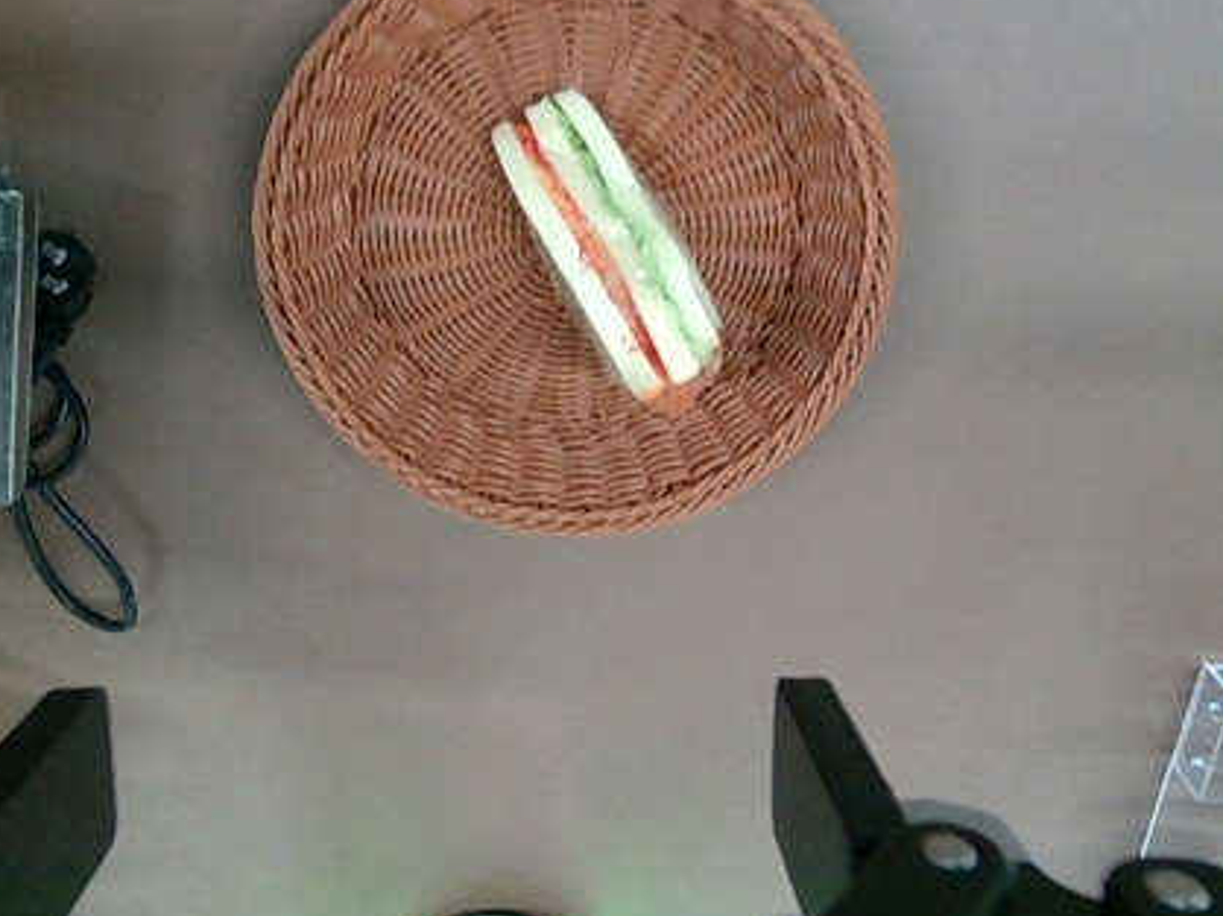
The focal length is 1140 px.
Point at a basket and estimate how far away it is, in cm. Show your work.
Pixel: (425, 332)
Edges: (253, 222), (896, 222)
Apparent span = 896 − 253 = 643 px
True span ≈ 29.1 cm
Depth = focal length × true span ÷ apparent span = 1140 × 29.1 ÷ 643 = 51.6 cm
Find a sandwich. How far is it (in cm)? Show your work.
Pixel: (633, 288)
Edges: (562, 285), (665, 223)
Apparent span = √((665 − 562)² + (285 − 223)²) = 120 px
True span ≈ 5.1 cm
Depth = focal length × true span ÷ apparent span = 1140 × 5.1 ÷ 120 = 48.5 cm
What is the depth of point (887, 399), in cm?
60.7
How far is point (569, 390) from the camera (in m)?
0.58
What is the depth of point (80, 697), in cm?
13.9
